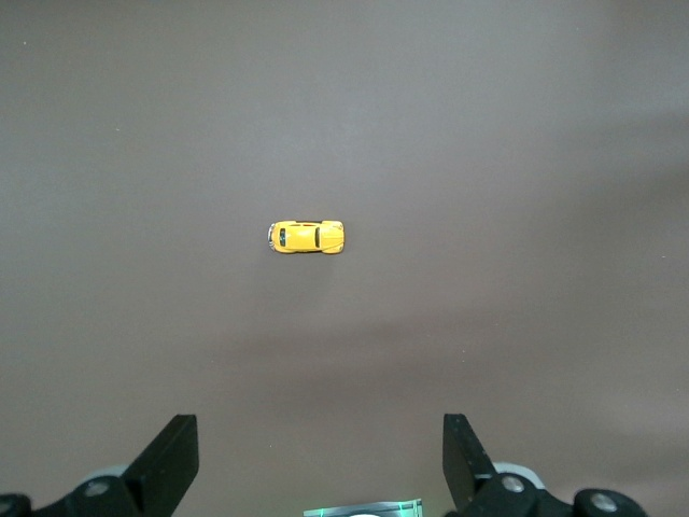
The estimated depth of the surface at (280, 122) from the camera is 0.605 meters.
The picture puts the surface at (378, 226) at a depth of 0.626 meters.
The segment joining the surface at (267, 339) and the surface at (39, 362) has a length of 0.360 meters.
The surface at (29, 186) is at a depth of 0.613 meters.
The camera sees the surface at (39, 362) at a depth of 0.646 meters.
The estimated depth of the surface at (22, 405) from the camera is 0.654 meters.
